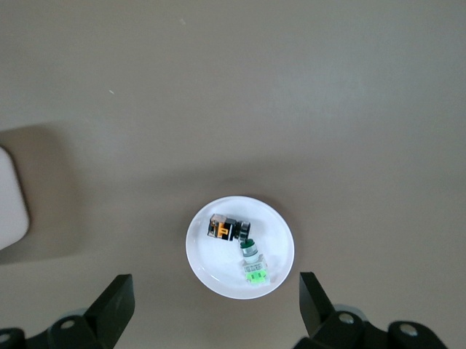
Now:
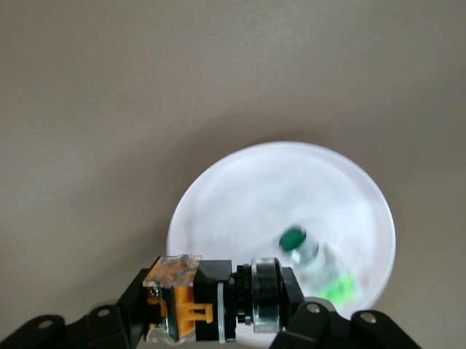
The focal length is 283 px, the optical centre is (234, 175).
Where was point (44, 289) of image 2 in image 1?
[117, 220]
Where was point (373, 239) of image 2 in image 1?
[284, 261]
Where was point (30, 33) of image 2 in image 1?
[172, 109]
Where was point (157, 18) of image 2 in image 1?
[227, 125]
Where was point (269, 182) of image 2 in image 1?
[247, 213]
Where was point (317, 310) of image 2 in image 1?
on the gripper
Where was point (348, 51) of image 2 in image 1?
[302, 172]
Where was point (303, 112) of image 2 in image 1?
[274, 189]
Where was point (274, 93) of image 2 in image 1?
[264, 176]
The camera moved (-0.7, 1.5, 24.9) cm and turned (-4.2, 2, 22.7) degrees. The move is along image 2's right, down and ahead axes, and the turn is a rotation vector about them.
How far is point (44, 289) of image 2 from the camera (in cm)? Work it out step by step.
Same point in image 1: (117, 220)
Lens distortion: small
Corrected for the turn = (117, 220) rotated by (4.2, -2, -22.7) degrees = (130, 243)
Shift in x = 130 - 44 = 86 px
Pixels from centre = 130 - 234 = -104 px
Depth = (focal length · move right - pixels from centre · move ahead) / shift = (283 · (-0.7) - (-104) · 24.9) / 86 = (-198.1 - (-2589.6)) / 86 = 2391.5 / 86 = 27.8 cm
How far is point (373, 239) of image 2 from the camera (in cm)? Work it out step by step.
Same point in image 1: (284, 261)
Lens distortion: small
Corrected for the turn = (284, 261) rotated by (4.2, -2, -22.7) degrees = (298, 216)
Shift in x = 298 - 373 = -75 px
Pixels from centre = 298 - 234 = 64 px
Depth = (focal length · move right - pixels from centre · move ahead) / shift = (283 · (-0.7) - 64 · 24.9) / (-75) = (-198.1 - 1593.6) / (-75) = -1791.7 / (-75) = 23.9 cm
